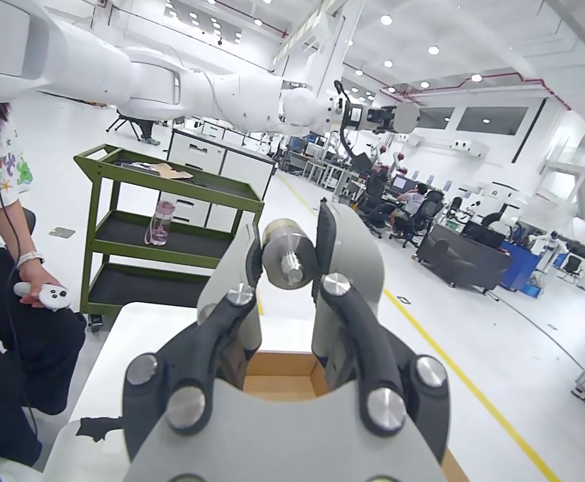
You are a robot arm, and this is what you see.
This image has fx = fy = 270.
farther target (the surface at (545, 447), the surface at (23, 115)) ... The surface at (23, 115).
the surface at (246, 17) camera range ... 18.9 ft.
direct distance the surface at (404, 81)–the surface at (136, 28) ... 20.7 ft.
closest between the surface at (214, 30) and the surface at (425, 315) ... The surface at (425, 315).
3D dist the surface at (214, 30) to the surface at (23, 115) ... 14.4 ft.
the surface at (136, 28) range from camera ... 18.6 ft.
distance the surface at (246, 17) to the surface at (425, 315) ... 23.5 ft.
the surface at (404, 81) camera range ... 19.0 ft.
